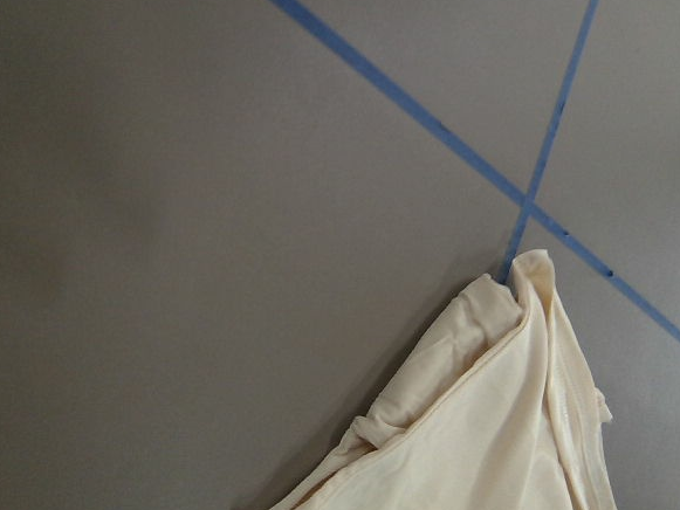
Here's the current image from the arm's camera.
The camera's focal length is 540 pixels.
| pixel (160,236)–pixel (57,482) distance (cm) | 10.9 |
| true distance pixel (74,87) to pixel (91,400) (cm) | 12.8 |
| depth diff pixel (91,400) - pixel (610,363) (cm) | -23.2 |
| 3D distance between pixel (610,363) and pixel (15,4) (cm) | 46.9 |
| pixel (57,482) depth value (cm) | 22.0 |
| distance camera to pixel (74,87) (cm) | 21.4 |
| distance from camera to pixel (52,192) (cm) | 21.2 |
